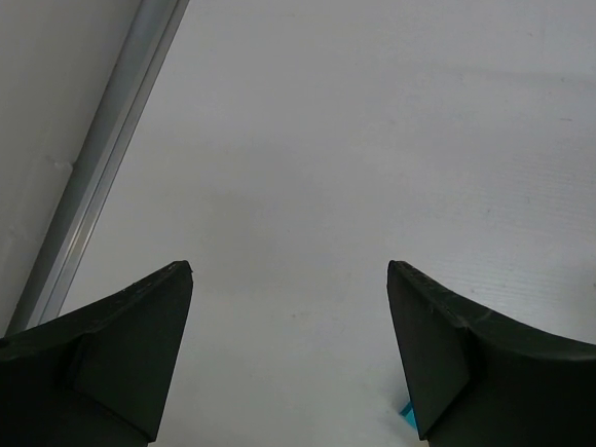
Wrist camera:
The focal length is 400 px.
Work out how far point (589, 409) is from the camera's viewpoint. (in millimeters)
49 millimeters

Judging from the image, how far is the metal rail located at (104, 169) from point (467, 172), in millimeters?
356 millimeters

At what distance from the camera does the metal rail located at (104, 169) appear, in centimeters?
42.0 centimeters

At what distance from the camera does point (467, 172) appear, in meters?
0.342 meters

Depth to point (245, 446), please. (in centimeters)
28.7 centimeters

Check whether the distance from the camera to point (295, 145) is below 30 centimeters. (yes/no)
no

